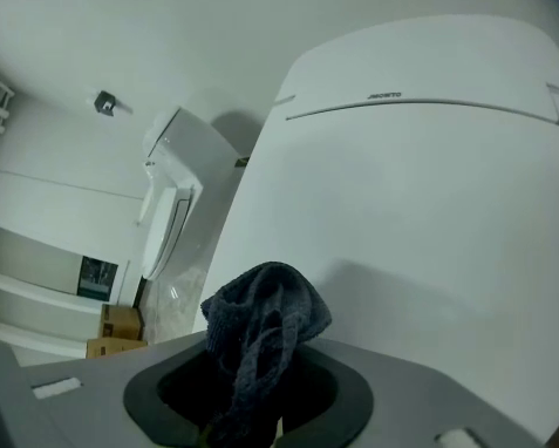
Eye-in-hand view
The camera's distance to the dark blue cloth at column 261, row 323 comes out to 75 mm.
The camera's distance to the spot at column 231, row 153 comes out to 691 mm.
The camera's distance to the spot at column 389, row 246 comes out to 116 mm.
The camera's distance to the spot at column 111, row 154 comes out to 1433 mm.
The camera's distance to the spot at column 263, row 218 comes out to 206 mm.
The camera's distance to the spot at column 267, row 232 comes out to 194 mm.
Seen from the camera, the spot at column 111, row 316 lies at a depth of 1357 mm.
